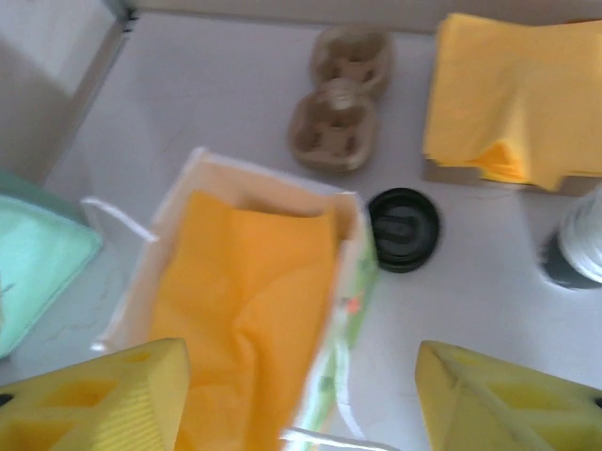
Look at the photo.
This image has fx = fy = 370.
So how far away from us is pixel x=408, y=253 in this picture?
roughly 41.3cm
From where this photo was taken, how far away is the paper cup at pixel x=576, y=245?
roughly 31.6cm
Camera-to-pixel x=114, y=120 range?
roughly 63.6cm
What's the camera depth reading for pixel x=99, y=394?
roughly 7.3cm
